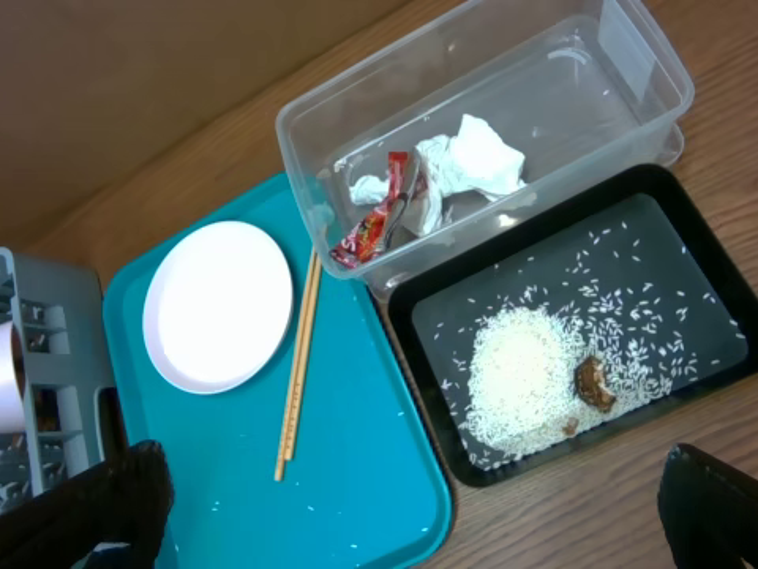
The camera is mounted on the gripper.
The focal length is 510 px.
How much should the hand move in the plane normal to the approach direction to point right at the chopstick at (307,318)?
0.111 m left; 0.182 m down
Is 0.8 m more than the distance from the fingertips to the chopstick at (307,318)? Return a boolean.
True
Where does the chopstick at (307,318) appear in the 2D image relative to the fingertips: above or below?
Above
